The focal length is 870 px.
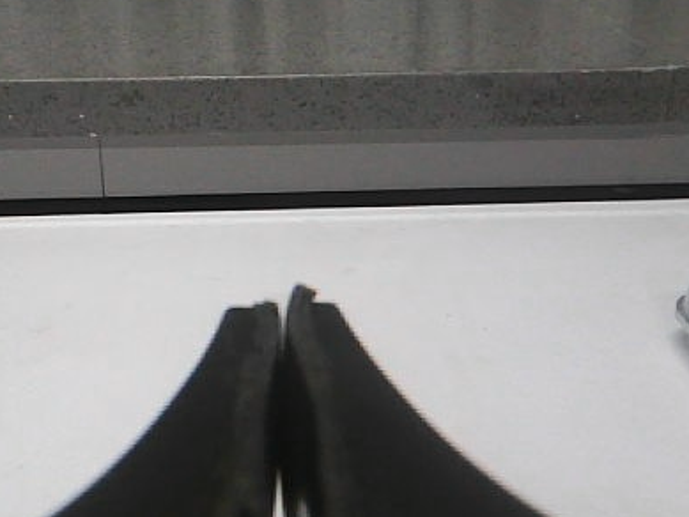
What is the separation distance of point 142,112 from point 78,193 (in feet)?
0.238

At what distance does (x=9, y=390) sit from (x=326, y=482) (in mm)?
360

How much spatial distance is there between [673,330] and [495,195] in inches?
6.23

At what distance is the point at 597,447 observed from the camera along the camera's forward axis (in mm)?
390

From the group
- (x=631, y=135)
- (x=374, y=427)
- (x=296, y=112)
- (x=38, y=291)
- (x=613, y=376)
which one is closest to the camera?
(x=374, y=427)

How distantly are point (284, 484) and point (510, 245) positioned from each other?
1.410 feet

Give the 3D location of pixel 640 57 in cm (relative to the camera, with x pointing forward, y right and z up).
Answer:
(56.8, 18.9, 12.9)

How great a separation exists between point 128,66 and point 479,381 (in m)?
0.285

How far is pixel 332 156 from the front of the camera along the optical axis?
560 mm

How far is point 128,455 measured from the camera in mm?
79

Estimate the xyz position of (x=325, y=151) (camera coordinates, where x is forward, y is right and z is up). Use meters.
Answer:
(0.558, -0.012, 0.069)

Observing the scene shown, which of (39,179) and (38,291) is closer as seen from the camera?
(38,291)

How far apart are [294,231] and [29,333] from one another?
0.175 metres

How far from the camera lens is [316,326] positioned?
0.110 m

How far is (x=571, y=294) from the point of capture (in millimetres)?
496

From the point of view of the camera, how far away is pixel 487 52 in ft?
1.883

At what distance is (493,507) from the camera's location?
0.231ft

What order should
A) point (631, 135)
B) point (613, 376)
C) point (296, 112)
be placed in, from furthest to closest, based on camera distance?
1. point (631, 135)
2. point (296, 112)
3. point (613, 376)

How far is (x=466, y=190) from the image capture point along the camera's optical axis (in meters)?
0.587

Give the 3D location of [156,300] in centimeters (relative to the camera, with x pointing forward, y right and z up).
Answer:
(47.0, -10.1, -2.3)

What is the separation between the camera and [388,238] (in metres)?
0.543

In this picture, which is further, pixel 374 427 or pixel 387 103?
pixel 387 103

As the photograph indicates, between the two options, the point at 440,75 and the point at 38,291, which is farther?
the point at 440,75
